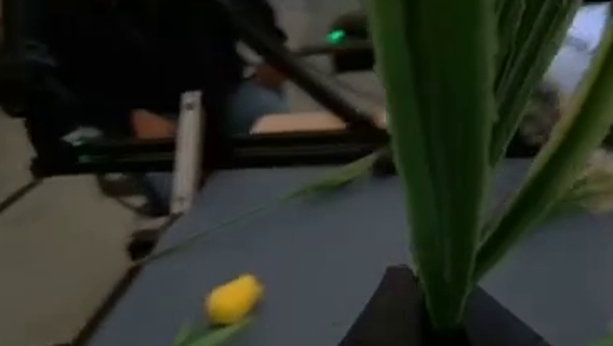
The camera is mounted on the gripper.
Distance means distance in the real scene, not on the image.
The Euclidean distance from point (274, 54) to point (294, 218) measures 19.7 cm.
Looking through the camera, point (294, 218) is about 59.7 cm away.
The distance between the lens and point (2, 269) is 223.3 cm.
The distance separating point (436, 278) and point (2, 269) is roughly 247.7 cm.
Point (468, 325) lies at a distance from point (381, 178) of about 57.1 cm.
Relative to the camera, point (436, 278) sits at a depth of 8.5 cm.
